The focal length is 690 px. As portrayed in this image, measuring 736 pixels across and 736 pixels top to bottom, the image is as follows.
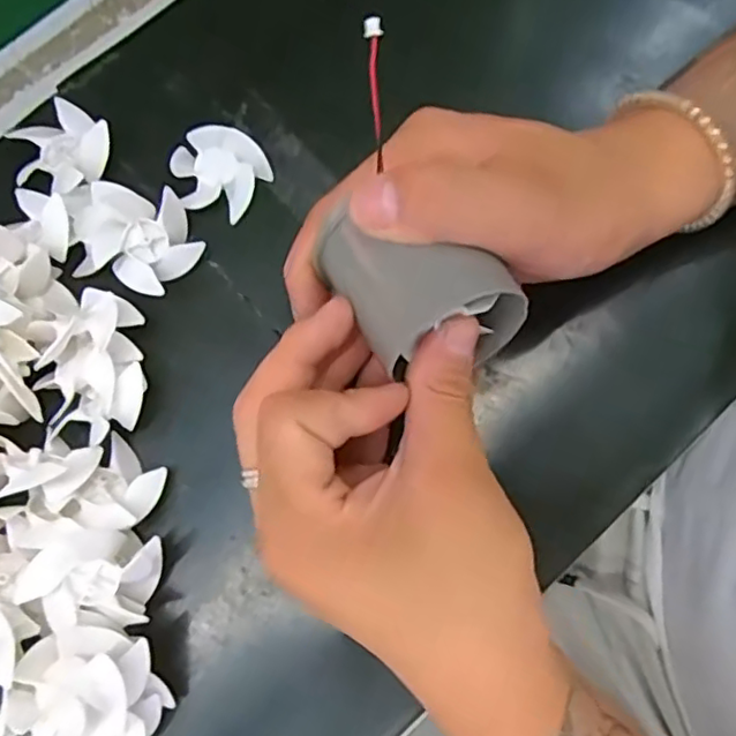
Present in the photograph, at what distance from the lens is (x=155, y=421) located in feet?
0.93

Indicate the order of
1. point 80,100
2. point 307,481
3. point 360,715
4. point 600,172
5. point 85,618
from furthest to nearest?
point 80,100, point 360,715, point 85,618, point 600,172, point 307,481

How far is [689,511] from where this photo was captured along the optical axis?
0.35 m

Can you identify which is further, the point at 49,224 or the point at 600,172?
the point at 49,224

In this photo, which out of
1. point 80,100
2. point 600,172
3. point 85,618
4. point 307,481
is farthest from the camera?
point 80,100

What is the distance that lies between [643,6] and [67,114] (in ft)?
0.93

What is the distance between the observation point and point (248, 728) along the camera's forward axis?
0.26 metres

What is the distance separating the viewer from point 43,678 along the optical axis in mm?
227

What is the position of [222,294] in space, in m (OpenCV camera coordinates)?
(-0.063, -0.032, 0.297)

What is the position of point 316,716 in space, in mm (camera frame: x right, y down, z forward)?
(-20, 136, 268)

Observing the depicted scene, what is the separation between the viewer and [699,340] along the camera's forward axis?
29.5cm

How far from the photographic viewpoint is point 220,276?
29.8 centimetres

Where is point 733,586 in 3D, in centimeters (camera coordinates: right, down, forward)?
(16.8, 10.1, 31.7)

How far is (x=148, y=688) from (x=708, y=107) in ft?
0.94

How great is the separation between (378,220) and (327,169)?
120mm

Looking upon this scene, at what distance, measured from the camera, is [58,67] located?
12.41 inches

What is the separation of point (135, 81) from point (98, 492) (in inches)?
7.22

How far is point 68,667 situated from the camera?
0.753 ft

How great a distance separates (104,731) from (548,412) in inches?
7.90

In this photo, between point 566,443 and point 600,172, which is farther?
point 566,443

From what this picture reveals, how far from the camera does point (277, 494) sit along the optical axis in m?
0.20

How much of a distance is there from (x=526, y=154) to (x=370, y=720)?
0.707 ft

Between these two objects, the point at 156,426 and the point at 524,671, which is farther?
the point at 156,426
